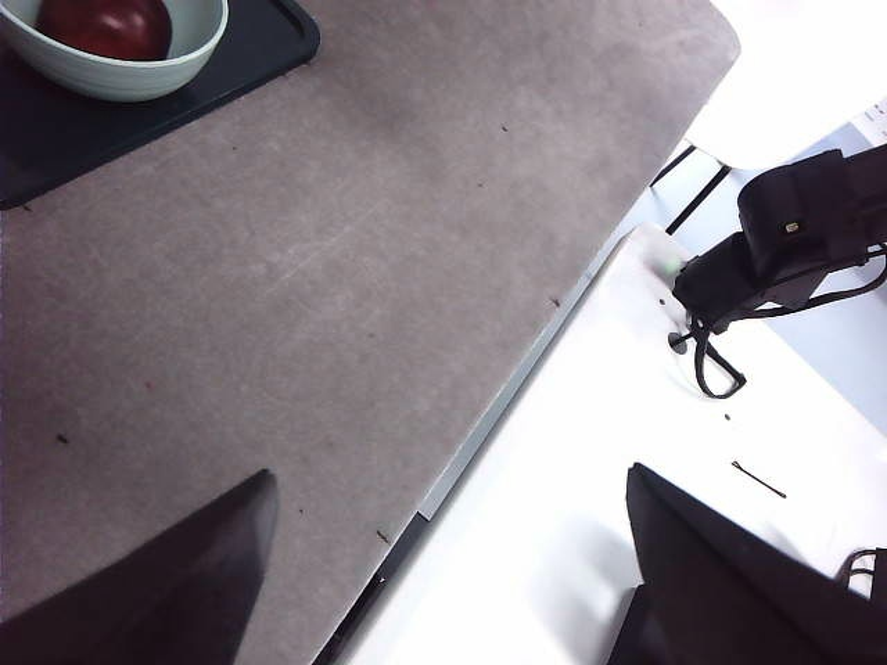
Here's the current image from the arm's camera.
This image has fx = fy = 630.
end effector to the black tray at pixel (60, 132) axial (centimetres):
24.9
the red apple forward offset from the fingertips along the tool axis (centimetres):
25.2
in-hand camera vertical offset from the gripper's centerline to the red apple (centimetres):
up 10.4
the black tray horizontal offset from tool tip (centimetres):
left 21.2
gripper lateral delta to the red apple (centimetres):
left 17.5
